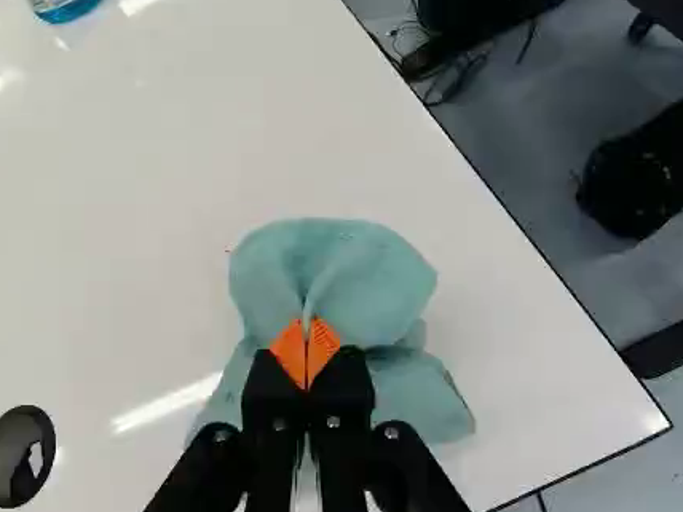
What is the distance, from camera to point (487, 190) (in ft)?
1.168

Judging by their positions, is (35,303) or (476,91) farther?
(476,91)

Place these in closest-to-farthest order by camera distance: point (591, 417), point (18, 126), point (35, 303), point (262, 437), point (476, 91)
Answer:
point (262, 437) → point (591, 417) → point (35, 303) → point (18, 126) → point (476, 91)

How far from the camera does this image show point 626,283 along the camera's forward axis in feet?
3.445

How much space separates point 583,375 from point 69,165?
0.561 metres

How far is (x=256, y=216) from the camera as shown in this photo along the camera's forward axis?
14.81 inches

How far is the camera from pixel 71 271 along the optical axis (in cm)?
37.9

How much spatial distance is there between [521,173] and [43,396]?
125.2cm

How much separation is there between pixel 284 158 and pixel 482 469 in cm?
32.2

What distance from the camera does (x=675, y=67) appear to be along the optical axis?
125.2 centimetres

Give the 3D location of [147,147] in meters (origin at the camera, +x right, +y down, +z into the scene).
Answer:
(-0.226, -0.126, 0.429)

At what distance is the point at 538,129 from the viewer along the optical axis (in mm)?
1252

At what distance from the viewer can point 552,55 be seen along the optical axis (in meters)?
1.345

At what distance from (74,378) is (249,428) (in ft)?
1.013

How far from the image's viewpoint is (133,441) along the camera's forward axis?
0.307 metres

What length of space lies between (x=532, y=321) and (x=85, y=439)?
0.390 meters

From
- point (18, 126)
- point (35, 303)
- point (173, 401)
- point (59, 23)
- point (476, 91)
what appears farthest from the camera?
point (476, 91)

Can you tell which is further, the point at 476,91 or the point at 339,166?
the point at 476,91

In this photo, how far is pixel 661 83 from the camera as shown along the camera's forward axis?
4.067ft

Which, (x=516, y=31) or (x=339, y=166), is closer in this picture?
(x=339, y=166)

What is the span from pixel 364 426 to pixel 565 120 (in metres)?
1.387

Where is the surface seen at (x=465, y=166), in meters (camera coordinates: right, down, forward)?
(0.113, -0.082, 0.367)

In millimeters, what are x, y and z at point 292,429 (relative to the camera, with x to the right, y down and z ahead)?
(-16, 58, 124)
